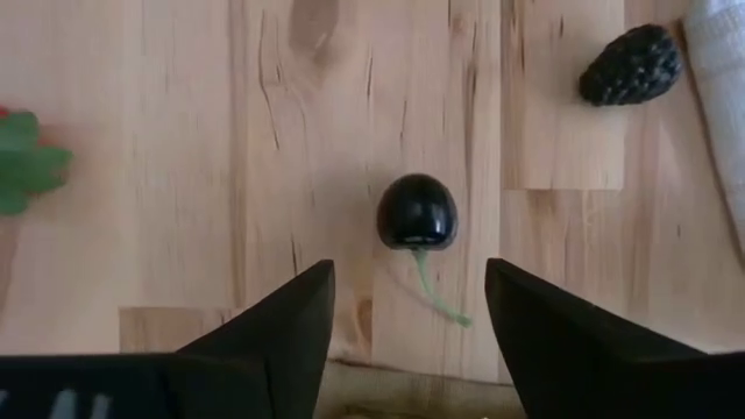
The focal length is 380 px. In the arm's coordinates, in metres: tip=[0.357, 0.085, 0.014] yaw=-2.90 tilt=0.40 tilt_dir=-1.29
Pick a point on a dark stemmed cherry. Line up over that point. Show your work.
Dark stemmed cherry: at (416, 212)
Spot straight below the gripper: (412, 266)
Error right in the image ≈ 0.000 m
Error up in the image ≈ 0.017 m
Image right, in the arm's axes = (cos(yaw), sin(yaw)) = (cos(-2.90), sin(-2.90)) = (-0.971, -0.239)
Image up, in the arm's axes = (-sin(yaw), cos(yaw)) = (0.239, -0.971)
Move = error right × image right + error up × image up = 0.000 × (-0.971, -0.239) + 0.017 × (0.239, -0.971) = (0.004, -0.017) m
New position = tip + move = (0.357, 0.085) + (0.004, -0.017) = (0.361, 0.068) m
Length of the move = √(0.004² + (-0.017)²) = 0.017 m
Lined up to begin with (within 0.02 m)? 0.017 < 0.02, so yes
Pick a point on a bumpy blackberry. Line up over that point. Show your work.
Bumpy blackberry: at (630, 65)
Spot straight below the gripper: (412, 266)
Error right in the image ≈ 0.065 m
Error up in the image ≈ 0.063 m
Image right, in the arm's axes = (cos(yaw), sin(yaw)) = (cos(-2.90), sin(-2.90)) = (-0.971, -0.239)
Image up, in the arm's axes = (-sin(yaw), cos(yaw)) = (0.239, -0.971)
Move = error right × image right + error up × image up = 0.065 × (-0.971, -0.239) + 0.063 × (0.239, -0.971) = (-0.048, -0.077) m
New position = tip + move = (0.357, 0.085) + (-0.048, -0.077) = (0.309, 0.008) m
Length of the move = √((-0.048)² + (-0.077)²) = 0.091 m
Lined up to begin with (within 0.02 m)? 0.091 ≥ 0.02, so no
